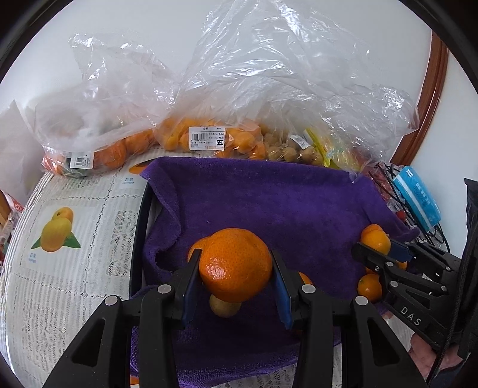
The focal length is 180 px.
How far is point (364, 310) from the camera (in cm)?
5.5
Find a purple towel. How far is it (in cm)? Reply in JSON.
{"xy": [269, 203], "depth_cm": 22.1}
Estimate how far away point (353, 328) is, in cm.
5.1
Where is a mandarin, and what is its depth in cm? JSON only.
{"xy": [234, 263], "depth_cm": 8.7}
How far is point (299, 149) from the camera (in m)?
0.280
